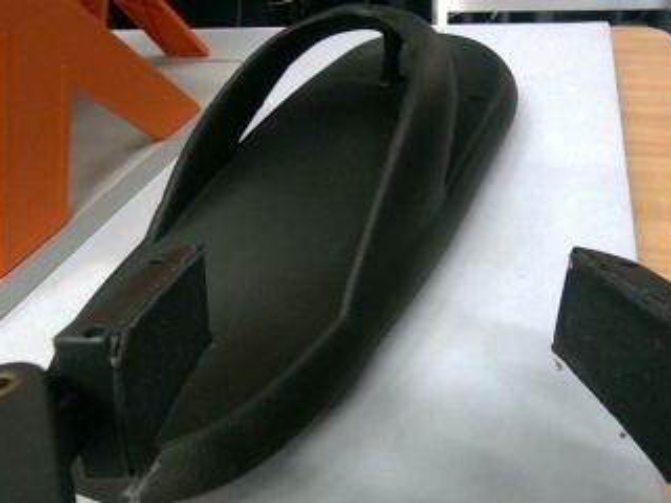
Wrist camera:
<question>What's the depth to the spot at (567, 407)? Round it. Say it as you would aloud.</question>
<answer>Thirteen centimetres.</answer>
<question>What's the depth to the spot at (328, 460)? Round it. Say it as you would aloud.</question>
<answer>Twelve centimetres.</answer>
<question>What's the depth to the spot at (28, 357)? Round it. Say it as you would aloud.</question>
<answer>Sixteen centimetres.</answer>
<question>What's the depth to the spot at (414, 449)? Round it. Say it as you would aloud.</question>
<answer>Twelve centimetres.</answer>
